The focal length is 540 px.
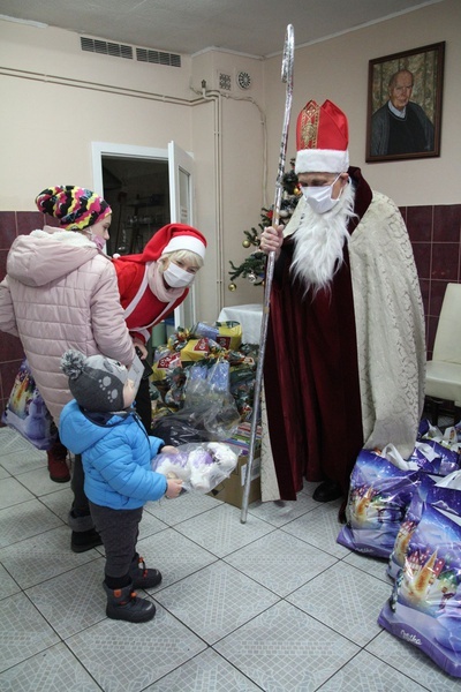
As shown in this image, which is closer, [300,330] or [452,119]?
[300,330]

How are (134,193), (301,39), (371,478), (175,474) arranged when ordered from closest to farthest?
(175,474)
(371,478)
(301,39)
(134,193)

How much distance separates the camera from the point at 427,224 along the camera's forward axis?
3.57 meters

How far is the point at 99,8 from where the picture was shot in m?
3.28

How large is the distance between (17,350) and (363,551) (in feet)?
8.47

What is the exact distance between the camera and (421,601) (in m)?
1.59

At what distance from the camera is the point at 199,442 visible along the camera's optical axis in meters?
2.79

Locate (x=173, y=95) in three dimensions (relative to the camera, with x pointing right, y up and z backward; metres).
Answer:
(-0.44, 1.95, -4.18)

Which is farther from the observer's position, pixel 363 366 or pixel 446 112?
pixel 446 112

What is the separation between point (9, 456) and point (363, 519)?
2.09 m

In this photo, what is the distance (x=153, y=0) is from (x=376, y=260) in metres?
2.22

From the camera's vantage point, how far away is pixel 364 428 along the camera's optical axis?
89.9 inches

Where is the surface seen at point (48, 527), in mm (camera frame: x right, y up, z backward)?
(-798, -798, -2361)

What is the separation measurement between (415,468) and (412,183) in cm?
216

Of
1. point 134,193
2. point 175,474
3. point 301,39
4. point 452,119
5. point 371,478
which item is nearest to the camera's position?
point 175,474

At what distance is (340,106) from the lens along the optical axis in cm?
391

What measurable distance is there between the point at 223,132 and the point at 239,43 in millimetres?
629

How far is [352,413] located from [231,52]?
3.21 metres

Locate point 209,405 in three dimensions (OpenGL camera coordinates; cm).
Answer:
(-12, -33, -300)

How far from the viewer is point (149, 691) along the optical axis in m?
1.50

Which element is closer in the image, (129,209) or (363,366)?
(363,366)

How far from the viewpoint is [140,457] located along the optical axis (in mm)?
1635

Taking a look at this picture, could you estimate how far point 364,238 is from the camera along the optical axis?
7.22 feet
